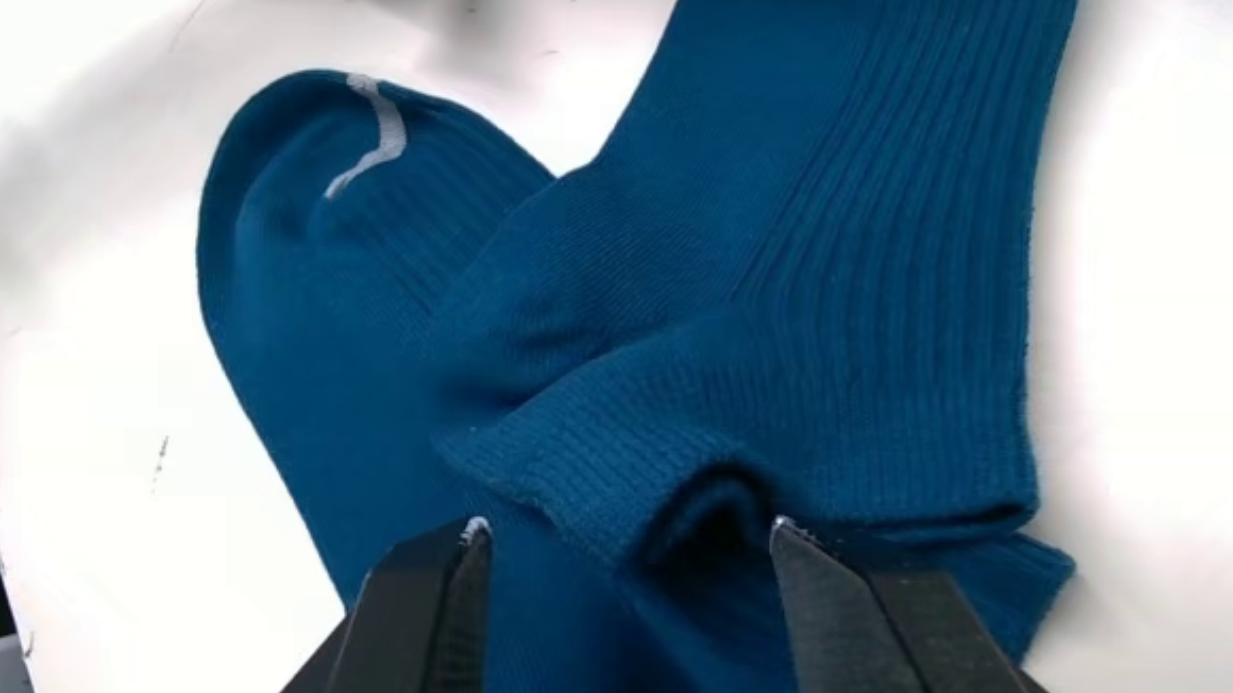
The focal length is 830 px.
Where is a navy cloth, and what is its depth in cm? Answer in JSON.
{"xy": [751, 317], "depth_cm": 12.7}
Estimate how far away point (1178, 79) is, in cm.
12.9
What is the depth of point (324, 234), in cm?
18.0
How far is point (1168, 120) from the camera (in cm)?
12.7
